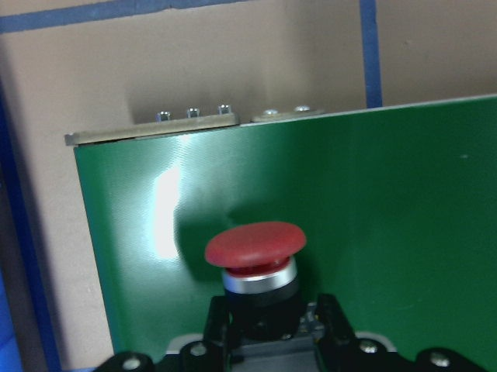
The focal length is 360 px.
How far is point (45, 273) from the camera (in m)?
0.248
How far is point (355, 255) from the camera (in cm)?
17.4
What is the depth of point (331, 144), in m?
0.166
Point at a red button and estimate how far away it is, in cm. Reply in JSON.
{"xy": [262, 243], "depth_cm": 14.2}
